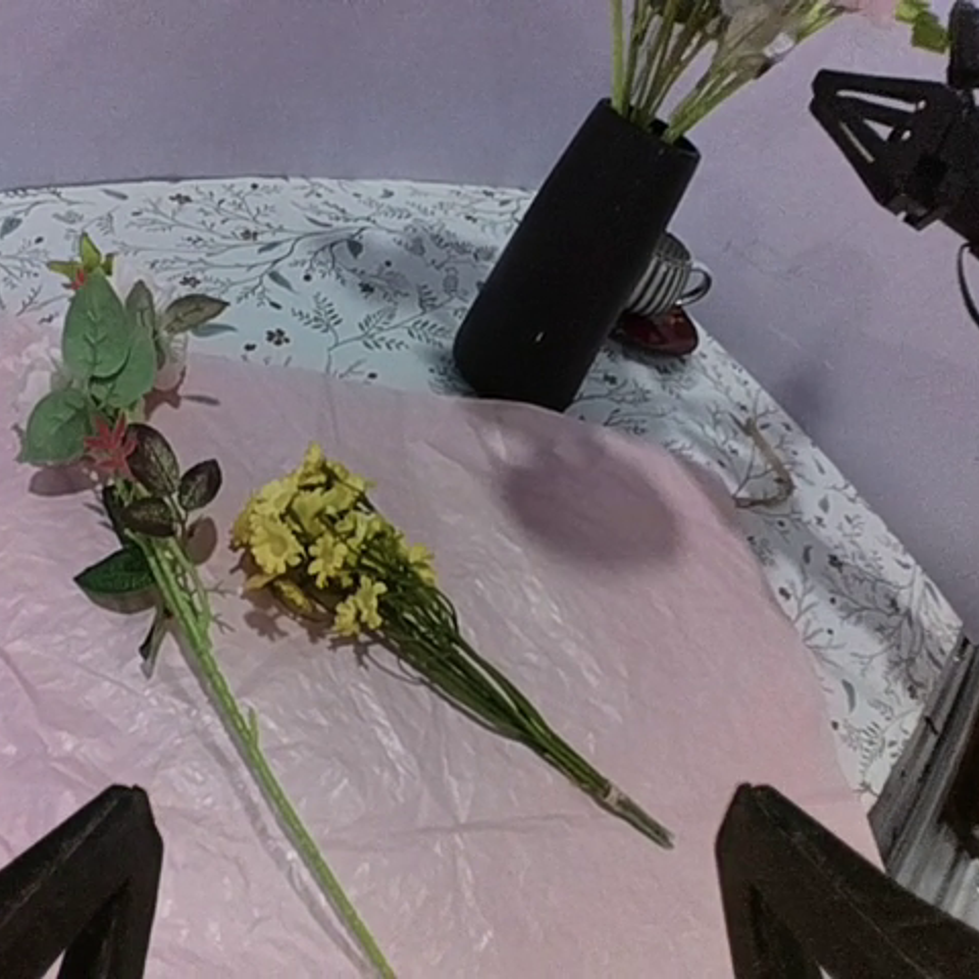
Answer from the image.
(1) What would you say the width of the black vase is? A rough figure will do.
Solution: Roughly 82 millimeters
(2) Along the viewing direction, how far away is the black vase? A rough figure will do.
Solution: Roughly 434 millimeters
